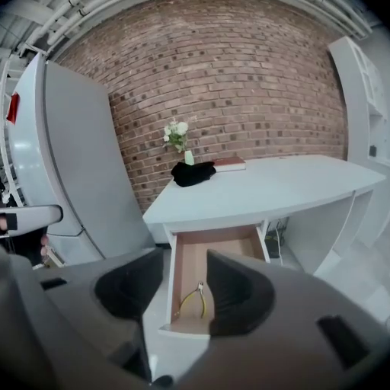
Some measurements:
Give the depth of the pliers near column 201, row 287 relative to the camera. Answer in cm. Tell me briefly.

The depth of the pliers near column 201, row 287 is 34.6 cm.

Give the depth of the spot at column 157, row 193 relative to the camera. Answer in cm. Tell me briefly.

The depth of the spot at column 157, row 193 is 88.6 cm.

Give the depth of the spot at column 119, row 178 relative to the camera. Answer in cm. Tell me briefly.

The depth of the spot at column 119, row 178 is 67.1 cm.

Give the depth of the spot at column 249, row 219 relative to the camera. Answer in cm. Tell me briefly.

The depth of the spot at column 249, row 219 is 31.9 cm.

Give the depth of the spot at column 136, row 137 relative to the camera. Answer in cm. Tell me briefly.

The depth of the spot at column 136, row 137 is 71.5 cm.

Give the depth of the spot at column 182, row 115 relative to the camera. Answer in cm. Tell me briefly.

The depth of the spot at column 182, row 115 is 66.5 cm.

